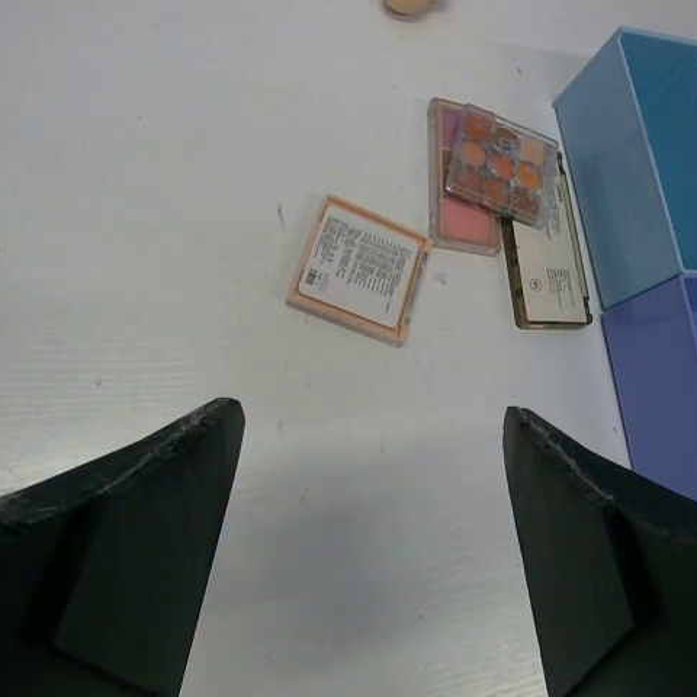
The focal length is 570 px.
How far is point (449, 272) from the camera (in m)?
0.356
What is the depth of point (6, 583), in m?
0.062
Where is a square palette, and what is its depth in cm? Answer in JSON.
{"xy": [503, 163], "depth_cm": 37.0}
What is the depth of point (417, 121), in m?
0.377
